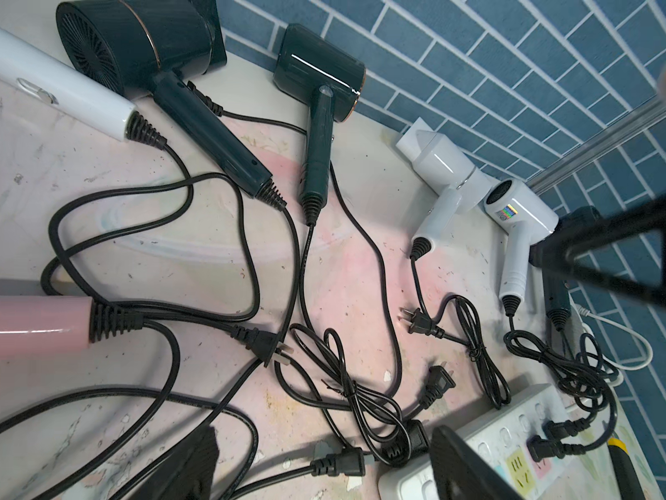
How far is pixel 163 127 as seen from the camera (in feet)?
0.907

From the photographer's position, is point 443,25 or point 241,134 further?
point 443,25

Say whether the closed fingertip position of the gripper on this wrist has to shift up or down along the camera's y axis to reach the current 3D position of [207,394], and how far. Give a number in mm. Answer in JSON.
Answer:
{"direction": "down", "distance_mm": 44}

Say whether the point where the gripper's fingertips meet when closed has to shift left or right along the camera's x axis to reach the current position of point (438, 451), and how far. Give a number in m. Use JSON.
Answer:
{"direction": "right", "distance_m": 0.039}

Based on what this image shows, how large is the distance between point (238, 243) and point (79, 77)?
0.548 ft

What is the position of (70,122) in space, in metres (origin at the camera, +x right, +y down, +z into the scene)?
(-0.221, -0.100, 0.236)

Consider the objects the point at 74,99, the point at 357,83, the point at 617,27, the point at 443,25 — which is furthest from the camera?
the point at 617,27

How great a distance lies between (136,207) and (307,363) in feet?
0.632

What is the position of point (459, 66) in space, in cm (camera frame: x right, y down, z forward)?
(19.6, -26.5, 45.9)

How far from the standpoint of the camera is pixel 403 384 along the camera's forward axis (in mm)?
288

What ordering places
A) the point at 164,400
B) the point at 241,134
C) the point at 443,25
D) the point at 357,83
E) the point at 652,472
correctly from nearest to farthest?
the point at 164,400 < the point at 241,134 < the point at 357,83 < the point at 443,25 < the point at 652,472

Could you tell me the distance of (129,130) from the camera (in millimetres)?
240

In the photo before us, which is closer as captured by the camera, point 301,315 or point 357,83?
point 301,315

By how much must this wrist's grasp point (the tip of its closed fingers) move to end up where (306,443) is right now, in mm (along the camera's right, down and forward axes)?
(-19, 90, 125)

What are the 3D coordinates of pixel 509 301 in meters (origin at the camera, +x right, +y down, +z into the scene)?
(0.268, 0.074, 0.429)

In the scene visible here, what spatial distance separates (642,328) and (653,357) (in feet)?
0.161

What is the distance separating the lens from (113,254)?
209mm

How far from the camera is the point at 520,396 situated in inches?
13.55

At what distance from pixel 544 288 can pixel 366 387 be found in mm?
404

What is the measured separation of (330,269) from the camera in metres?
0.305

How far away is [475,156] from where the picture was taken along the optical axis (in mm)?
628

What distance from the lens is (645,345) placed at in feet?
1.718

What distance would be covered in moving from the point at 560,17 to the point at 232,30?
0.452 m

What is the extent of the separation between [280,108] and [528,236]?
45.7 cm

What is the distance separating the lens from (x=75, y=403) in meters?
0.162

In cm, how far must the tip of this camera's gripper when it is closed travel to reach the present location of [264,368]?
15.0
